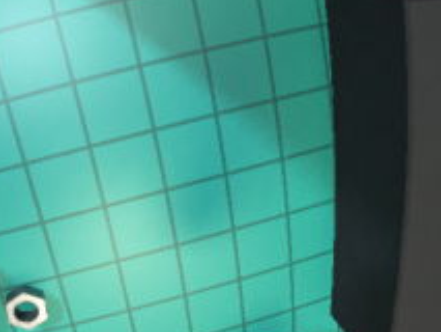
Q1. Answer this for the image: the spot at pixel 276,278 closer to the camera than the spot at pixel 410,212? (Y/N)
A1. N.

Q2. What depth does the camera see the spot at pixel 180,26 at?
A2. About 12.6 cm.

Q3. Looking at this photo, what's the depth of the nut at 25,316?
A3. About 13.4 cm.

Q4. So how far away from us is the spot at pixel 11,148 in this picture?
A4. About 12.1 cm.

